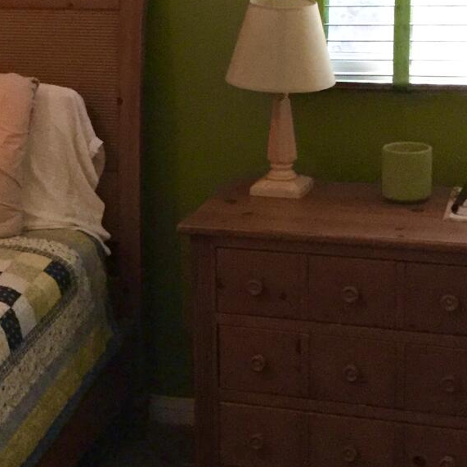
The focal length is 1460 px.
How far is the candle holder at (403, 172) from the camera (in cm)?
335.4
